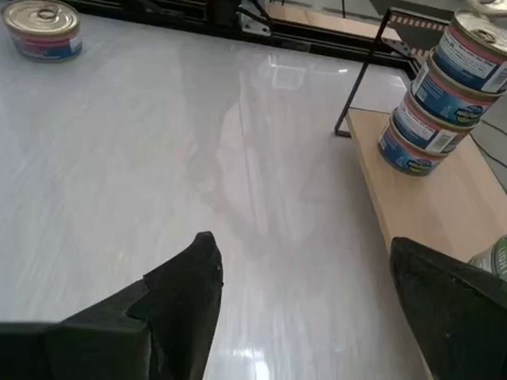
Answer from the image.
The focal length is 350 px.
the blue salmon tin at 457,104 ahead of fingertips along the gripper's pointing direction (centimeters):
26
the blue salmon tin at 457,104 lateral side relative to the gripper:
right
